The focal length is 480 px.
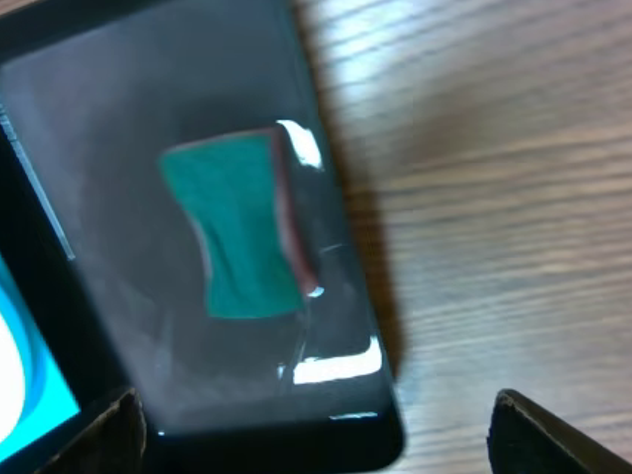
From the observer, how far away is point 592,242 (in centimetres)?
23.7

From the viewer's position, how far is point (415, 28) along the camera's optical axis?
0.217m

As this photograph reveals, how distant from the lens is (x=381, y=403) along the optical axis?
0.941 ft

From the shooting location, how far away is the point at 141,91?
0.246 m

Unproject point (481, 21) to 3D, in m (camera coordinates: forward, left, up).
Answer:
(0.211, -0.073, 0.095)

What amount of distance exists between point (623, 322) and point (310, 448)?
0.189m

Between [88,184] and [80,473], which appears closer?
[80,473]

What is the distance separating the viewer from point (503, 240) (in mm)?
244

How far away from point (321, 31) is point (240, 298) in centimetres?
13.9

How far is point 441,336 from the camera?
270 mm

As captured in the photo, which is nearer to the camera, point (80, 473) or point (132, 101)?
point (80, 473)

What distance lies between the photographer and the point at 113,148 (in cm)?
25.9

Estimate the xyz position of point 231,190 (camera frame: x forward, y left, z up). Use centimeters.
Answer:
(23.3, 4.1, 2.3)

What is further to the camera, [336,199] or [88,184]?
[88,184]

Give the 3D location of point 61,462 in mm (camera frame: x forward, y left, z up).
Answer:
(69, 37, -33)

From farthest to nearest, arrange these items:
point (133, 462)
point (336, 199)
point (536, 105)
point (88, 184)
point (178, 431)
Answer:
point (178, 431) > point (88, 184) > point (336, 199) > point (536, 105) > point (133, 462)

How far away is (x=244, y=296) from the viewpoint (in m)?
0.254

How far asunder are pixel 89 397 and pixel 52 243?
0.095m

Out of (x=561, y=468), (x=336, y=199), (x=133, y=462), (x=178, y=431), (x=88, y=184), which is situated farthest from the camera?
(x=178, y=431)

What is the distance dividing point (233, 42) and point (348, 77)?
58 millimetres

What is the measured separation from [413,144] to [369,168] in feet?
0.081

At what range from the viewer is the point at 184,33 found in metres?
0.232
